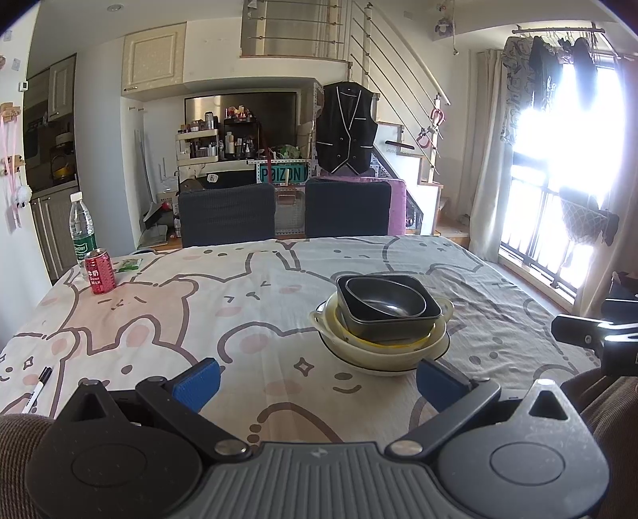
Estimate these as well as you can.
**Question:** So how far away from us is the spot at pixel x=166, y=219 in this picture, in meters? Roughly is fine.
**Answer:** 2.30 m

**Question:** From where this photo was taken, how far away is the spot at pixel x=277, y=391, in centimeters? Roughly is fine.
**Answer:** 37 cm

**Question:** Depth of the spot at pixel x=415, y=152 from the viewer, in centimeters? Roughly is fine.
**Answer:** 222 cm

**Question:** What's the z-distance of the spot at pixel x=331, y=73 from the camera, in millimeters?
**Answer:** 1742 mm

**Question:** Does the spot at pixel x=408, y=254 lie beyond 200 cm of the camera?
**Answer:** nope

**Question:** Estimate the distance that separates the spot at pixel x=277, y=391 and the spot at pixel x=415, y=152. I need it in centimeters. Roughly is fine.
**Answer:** 243 cm

